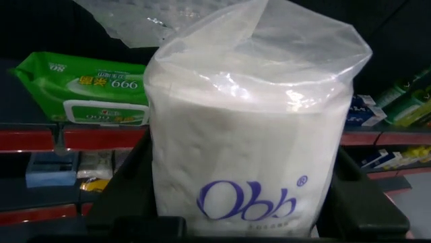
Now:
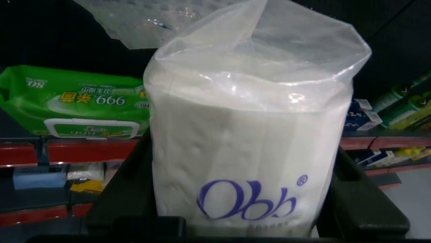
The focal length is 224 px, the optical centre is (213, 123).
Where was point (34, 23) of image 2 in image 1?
[52, 24]
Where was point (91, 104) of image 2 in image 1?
[107, 87]
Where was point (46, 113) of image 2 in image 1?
[66, 94]
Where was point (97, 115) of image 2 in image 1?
[113, 97]
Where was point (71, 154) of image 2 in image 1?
[86, 141]
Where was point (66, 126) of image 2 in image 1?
[83, 109]
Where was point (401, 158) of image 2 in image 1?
[409, 159]
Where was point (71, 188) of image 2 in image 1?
[81, 187]
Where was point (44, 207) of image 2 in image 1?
[54, 205]
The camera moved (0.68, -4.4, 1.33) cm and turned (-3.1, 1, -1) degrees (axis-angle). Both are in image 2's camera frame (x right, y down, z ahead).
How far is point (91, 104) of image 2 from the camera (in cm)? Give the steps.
Same point in image 1: (107, 87)
Lens distortion: small
Corrected for the turn = (107, 87) rotated by (3.1, -1, 1) degrees = (102, 72)
Parallax in y = 72 − 104 = -32 px
Pixels from centre = 72 − 123 = -51 px
Depth = (focal length × move down − pixels from centre × move ahead) / parallax = (224 × (-4.4) − (-51) × 1.33) / (-32) = (-985.6 − (-67.83)) / (-32) = -917.77 / (-32) = 28.7 cm
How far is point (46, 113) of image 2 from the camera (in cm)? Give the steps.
Same point in image 1: (66, 94)
Lens distortion: small
Corrected for the turn = (66, 94) rotated by (3.1, -1, 1) degrees = (60, 78)
Parallax in y = 78 − 113 = -35 px
Pixels from centre = 78 − 123 = -45 px
Depth = (focal length × move down − pixels from centre × move ahead) / parallax = (224 × (-4.4) − (-45) × 1.33) / (-35) = (-985.6 − (-59.85)) / (-35) = -925.75 / (-35) = 26.4 cm
